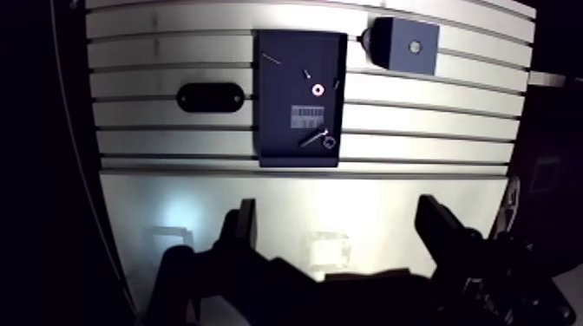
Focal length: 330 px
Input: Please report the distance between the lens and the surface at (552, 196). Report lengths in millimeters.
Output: 1828 millimeters
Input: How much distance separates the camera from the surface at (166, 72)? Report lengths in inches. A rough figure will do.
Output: 19 inches
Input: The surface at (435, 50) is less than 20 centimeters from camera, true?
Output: no
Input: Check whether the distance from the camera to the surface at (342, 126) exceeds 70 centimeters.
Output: no
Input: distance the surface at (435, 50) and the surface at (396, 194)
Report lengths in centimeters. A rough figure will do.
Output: 27 centimeters
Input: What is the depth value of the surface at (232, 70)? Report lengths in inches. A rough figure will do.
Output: 19 inches
